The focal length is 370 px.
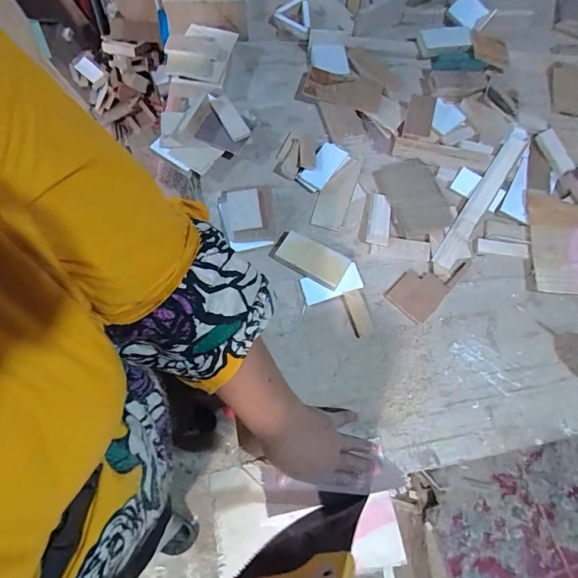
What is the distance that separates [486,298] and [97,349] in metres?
0.53

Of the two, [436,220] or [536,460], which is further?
[536,460]

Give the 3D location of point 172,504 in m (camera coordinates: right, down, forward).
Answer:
(-0.328, 0.610, 1.058)

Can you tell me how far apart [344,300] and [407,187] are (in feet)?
0.73

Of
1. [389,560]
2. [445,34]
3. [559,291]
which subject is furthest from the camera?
[445,34]

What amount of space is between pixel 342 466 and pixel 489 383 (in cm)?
24.1

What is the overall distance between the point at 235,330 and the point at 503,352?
423 mm

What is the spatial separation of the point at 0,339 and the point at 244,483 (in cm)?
38.1

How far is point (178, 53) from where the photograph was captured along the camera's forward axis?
2.052 ft

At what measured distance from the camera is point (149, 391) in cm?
42.8

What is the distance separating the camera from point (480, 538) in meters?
0.95

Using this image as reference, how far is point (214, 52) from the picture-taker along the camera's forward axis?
2.076ft

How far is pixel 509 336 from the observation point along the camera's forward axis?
0.54 metres

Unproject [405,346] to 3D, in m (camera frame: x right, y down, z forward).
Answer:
(0.164, 0.081, 0.530)

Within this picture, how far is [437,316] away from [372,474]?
0.23 m

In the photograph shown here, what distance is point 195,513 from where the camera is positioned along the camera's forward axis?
3.546ft

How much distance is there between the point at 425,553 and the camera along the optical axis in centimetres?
97.2

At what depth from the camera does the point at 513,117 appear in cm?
64.2

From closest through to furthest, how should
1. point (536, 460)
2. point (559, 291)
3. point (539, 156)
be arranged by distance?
point (559, 291)
point (539, 156)
point (536, 460)

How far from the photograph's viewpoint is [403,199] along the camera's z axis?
0.59 metres

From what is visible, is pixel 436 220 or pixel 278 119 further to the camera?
pixel 278 119

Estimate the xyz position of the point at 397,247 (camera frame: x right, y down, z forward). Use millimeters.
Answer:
(167, -65, 577)

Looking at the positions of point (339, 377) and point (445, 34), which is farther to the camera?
point (445, 34)
